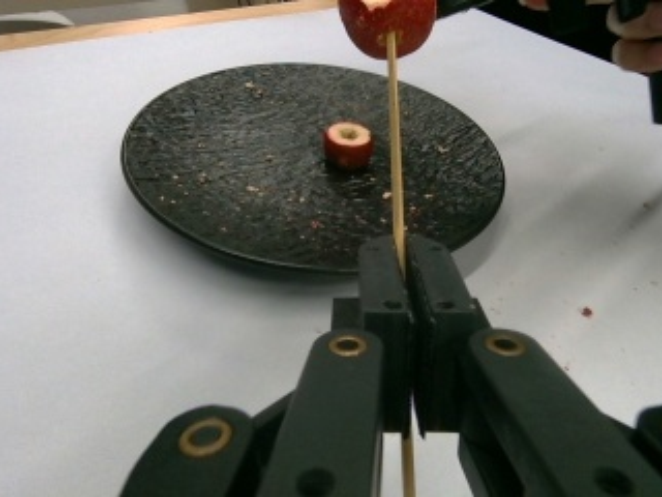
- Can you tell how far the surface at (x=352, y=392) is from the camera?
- About 6.1 cm from the camera.
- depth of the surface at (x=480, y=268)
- Somewhere near 22.4 cm.
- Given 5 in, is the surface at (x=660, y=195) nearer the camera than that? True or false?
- False.
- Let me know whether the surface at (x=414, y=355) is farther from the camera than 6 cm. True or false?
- True.
